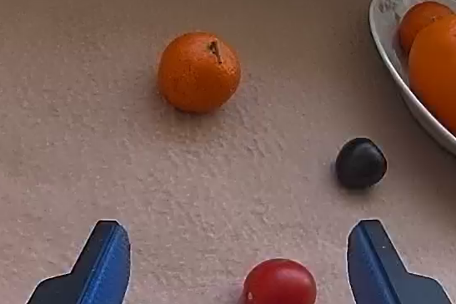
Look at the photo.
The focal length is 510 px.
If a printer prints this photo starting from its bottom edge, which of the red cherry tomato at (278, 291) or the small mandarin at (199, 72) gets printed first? the red cherry tomato
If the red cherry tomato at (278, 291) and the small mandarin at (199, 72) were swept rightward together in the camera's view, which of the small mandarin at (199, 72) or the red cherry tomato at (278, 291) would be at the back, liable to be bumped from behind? the small mandarin
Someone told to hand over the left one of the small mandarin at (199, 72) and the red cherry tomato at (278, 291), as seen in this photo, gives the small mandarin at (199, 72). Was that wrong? no
